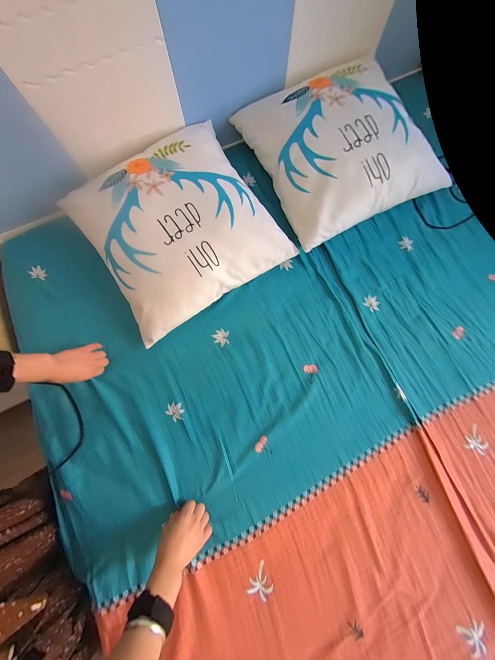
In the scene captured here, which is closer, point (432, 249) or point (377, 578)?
point (377, 578)

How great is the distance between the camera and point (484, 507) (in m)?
0.484

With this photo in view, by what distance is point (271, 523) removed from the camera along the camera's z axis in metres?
0.477

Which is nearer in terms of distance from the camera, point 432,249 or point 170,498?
point 170,498

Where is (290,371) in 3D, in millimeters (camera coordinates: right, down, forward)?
(99, 95, 551)

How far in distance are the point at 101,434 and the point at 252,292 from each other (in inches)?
18.28

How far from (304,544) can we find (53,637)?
1.546 ft

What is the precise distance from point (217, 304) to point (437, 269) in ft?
1.843

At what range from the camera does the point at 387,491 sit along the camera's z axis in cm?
48.9

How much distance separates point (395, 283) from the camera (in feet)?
1.960

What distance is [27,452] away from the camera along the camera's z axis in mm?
920

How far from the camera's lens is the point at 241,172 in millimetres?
647

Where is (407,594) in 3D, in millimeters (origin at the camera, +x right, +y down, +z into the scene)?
(302, 501, 451)

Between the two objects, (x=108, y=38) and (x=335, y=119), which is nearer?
(x=108, y=38)

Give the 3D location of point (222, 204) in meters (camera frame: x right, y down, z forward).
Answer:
(-0.054, -0.278, 0.528)

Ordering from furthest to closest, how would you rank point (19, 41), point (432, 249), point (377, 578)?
point (432, 249)
point (377, 578)
point (19, 41)

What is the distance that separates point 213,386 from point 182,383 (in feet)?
0.237

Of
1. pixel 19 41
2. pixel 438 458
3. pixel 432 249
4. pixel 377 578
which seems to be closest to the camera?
pixel 19 41

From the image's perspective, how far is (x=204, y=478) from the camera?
0.498 m

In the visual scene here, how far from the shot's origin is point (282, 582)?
45.9cm

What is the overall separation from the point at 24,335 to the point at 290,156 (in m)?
0.767

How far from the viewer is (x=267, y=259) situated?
552 millimetres

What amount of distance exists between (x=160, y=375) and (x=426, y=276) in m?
0.693
